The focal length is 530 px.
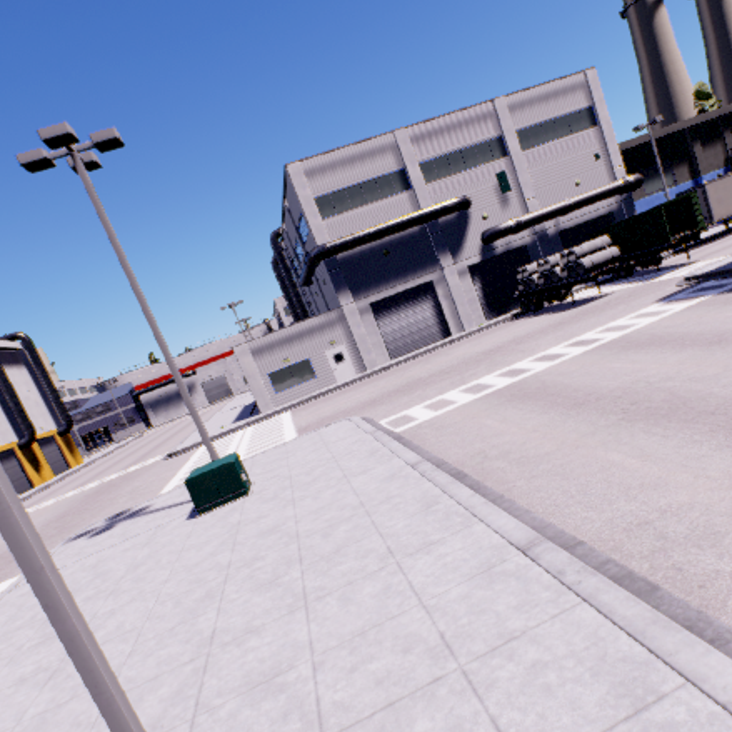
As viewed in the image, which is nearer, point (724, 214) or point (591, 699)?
point (591, 699)

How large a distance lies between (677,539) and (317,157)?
37.4 m

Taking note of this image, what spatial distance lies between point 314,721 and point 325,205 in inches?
1461

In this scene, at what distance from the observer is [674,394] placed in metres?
9.51

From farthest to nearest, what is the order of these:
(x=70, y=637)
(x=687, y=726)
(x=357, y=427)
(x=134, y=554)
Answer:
(x=357, y=427)
(x=134, y=554)
(x=70, y=637)
(x=687, y=726)

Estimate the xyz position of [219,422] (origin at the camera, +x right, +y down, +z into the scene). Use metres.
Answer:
(-12.05, 4.86, 45.40)

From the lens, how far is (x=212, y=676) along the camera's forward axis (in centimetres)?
577

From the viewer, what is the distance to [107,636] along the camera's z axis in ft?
27.1

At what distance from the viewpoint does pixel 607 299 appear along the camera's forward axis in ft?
91.0

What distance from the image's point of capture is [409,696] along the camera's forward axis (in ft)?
13.7

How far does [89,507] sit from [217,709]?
2436cm

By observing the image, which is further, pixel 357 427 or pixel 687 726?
pixel 357 427

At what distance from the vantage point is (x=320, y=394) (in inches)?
1417

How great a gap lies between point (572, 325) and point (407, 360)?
1488 cm

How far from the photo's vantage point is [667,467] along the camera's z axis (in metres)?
6.81

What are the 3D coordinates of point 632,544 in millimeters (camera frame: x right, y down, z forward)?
(2904, 1936, 5430)

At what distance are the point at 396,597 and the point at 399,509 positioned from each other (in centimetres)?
275

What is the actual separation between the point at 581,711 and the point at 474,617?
1.58 m

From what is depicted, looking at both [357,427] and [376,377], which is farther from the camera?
[376,377]

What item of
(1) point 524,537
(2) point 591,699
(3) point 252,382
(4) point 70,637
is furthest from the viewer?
(3) point 252,382

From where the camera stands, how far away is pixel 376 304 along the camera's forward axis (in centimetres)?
3944

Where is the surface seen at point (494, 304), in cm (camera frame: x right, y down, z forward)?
(999, -466, 4085)

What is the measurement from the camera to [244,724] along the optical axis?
4.71 meters
